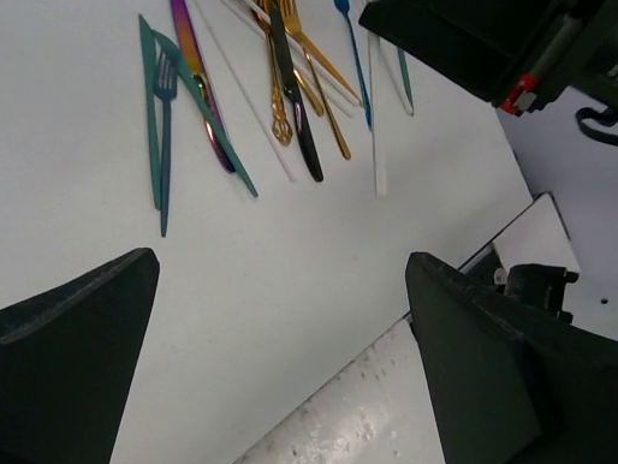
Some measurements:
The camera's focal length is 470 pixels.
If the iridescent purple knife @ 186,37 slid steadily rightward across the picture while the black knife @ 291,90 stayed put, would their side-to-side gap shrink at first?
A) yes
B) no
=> A
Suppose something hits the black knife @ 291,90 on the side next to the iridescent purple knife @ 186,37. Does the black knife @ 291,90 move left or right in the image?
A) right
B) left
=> A
